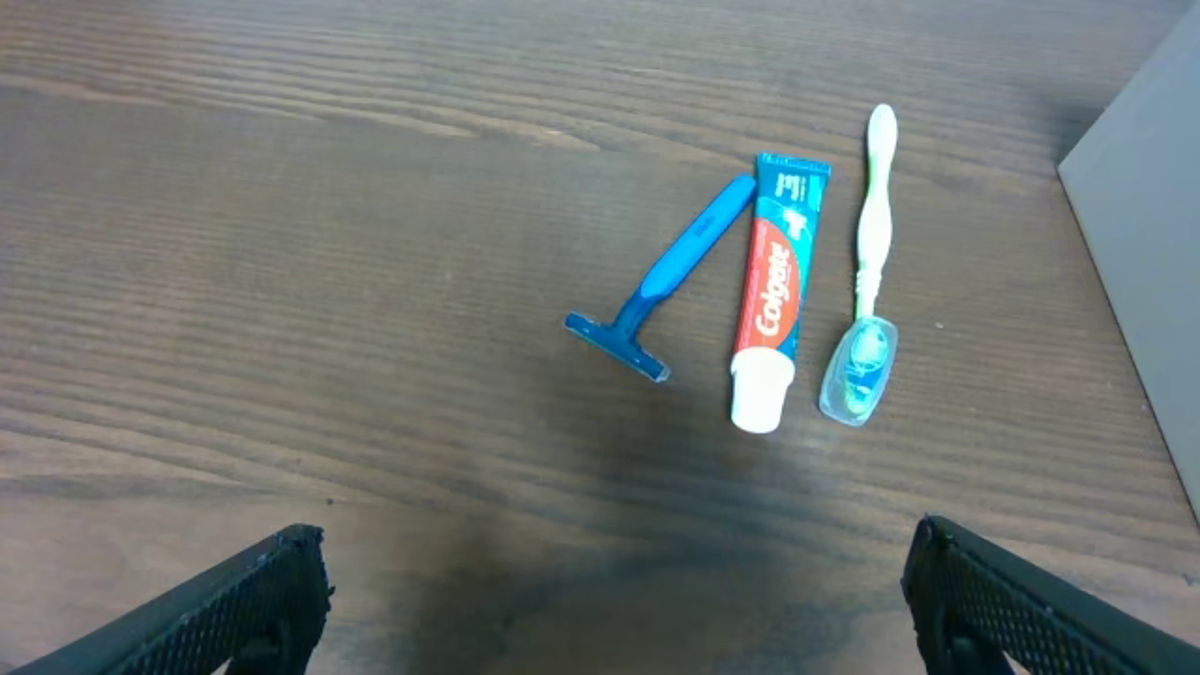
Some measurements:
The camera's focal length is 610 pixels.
Prompt: Pushing the toothpaste tube from its left side in the image, would it travel toward the middle or the edge of the photo?
A: the edge B: the middle
Response: A: the edge

Prompt: If you stood in front of the camera facing into its lens, which hand would be on the side of the toothpaste tube: left or right?
A: right B: left
Response: B: left

